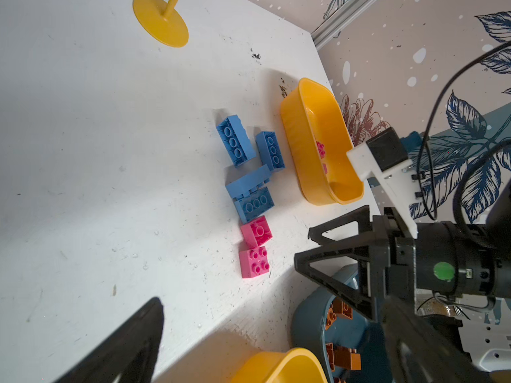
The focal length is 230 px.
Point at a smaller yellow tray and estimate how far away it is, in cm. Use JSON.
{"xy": [303, 107], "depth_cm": 40.5}
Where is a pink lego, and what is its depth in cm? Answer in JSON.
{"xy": [256, 232], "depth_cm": 30.0}
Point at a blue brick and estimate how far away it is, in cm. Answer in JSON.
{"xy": [230, 128], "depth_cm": 31.8}
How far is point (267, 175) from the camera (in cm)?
33.5
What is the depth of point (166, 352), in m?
0.21
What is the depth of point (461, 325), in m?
0.40
